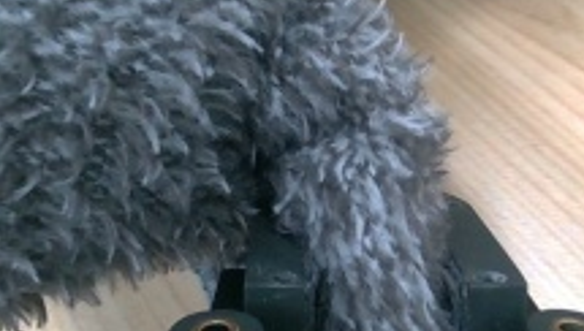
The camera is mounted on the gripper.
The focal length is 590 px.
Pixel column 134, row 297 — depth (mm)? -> About 159mm from the camera.
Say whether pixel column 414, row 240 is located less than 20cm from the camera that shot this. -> Yes.
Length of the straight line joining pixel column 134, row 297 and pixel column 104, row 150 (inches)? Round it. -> Looks like 3in.
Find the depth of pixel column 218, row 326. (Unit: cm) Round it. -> Close to 7cm.
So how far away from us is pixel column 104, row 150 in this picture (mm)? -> Maybe 85mm.
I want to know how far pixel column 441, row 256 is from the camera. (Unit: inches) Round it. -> It's 3in away.
